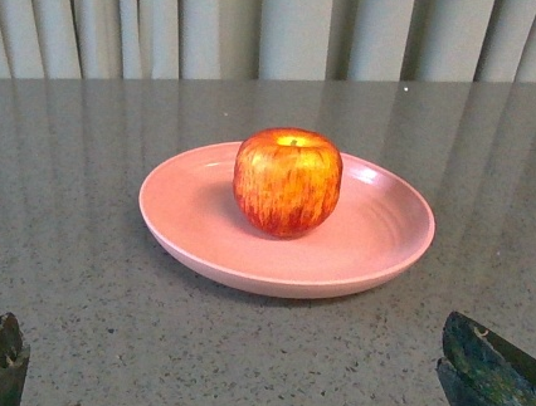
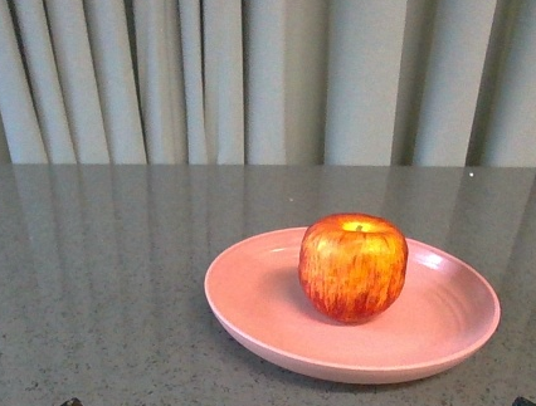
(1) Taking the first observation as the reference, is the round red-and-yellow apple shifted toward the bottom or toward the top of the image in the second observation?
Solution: toward the bottom
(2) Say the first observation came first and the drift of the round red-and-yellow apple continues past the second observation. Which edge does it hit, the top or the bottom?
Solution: the bottom
